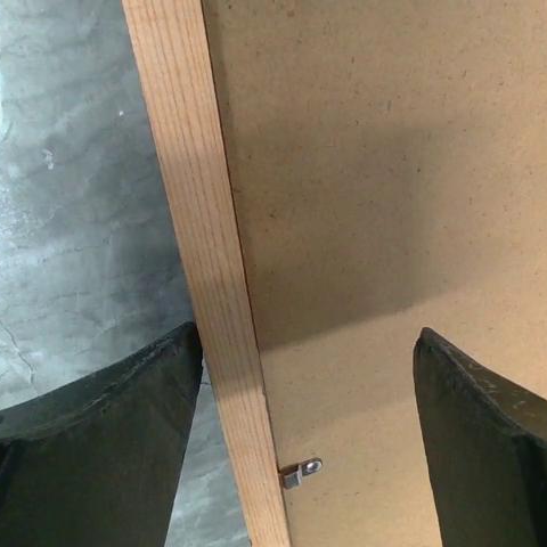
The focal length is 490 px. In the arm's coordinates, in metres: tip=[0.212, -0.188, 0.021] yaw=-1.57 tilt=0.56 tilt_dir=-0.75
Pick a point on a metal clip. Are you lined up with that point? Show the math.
Metal clip: at (291, 473)
Where the gripper would land: (297, 317)
Error right in the picture ≈ -0.004 m
Error up in the picture ≈ -0.072 m
Picture right, in the arm's axes = (cos(yaw), sin(yaw)) = (cos(-1.57), sin(-1.57)) = (0.001, -1.000)
Picture up, in the arm's axes = (-sin(yaw), cos(yaw)) = (1.000, 0.001)
Move = error right × picture right + error up × picture up = -0.004 × (0.001, -1.000) + (-0.072) × (1.000, 0.001) = (-0.072, 0.004) m
Target = tip + move = (0.212, -0.188) + (-0.072, 0.004) = (0.140, -0.184) m
Distance to move = √((-0.072)² + 0.004²) = 0.072 m
Lined up (within 0.02 m)? 0.072 ≥ 0.02, so no
